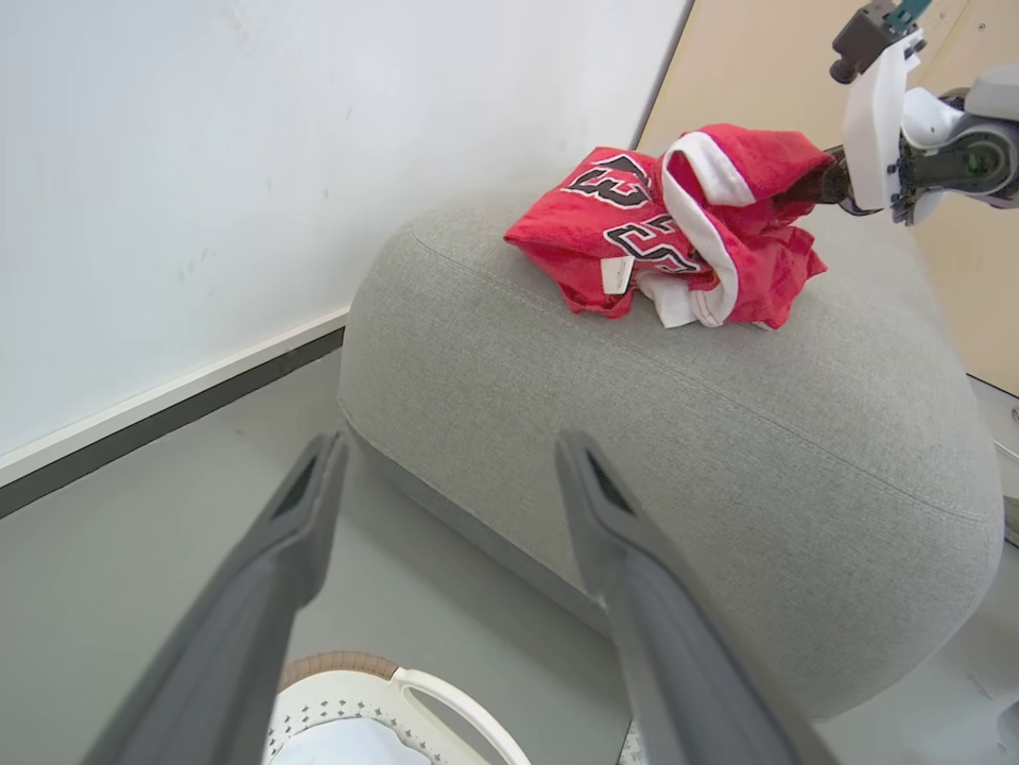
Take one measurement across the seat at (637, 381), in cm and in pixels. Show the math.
True span ≈ 51.6 cm
Edges: (367, 272), (1000, 528)
Apparent span = sqrt((1000 - 367)^2 + (528 - 272)^2) = 683 px
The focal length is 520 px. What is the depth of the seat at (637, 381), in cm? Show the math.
Distance from the camera = focal length * true span / apparent span = 520 * 51.6 / 683 = 39.3 cm
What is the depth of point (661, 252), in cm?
35.4
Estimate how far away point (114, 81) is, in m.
0.404
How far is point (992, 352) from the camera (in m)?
1.214
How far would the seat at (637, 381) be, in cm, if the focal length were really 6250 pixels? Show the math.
Distance from the camera = focal length * true span / apparent span = 6250 * 51.6 / 683 = 472.2 cm
